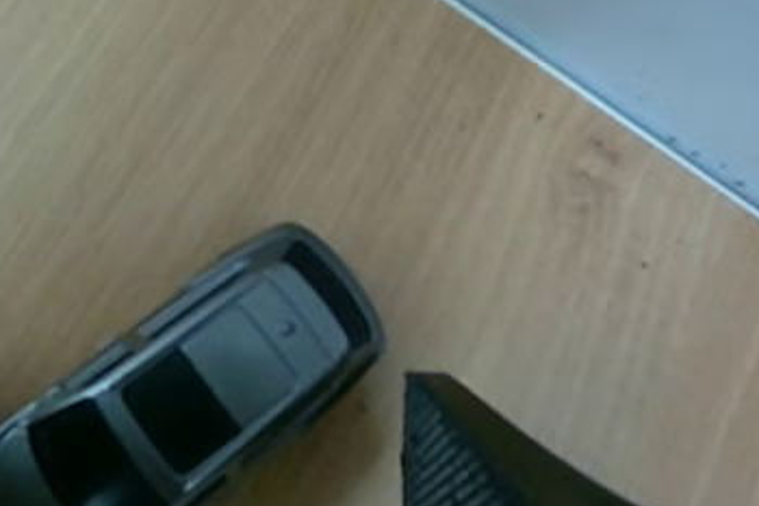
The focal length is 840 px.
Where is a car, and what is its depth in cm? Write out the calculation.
Pixel: (89, 476)
Opposite edges: (98, 352), (209, 496)
Span in pixels = sqrt((209 - 98)^2 + (496 - 352)^2) = 182 px
Real span: about 2.4 cm
Distance = focal length * real span / span in pixels = 840 * 2.4 / 182 = 11.1 cm
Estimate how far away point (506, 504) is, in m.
0.079
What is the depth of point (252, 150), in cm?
13.5
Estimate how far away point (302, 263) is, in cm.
12.0
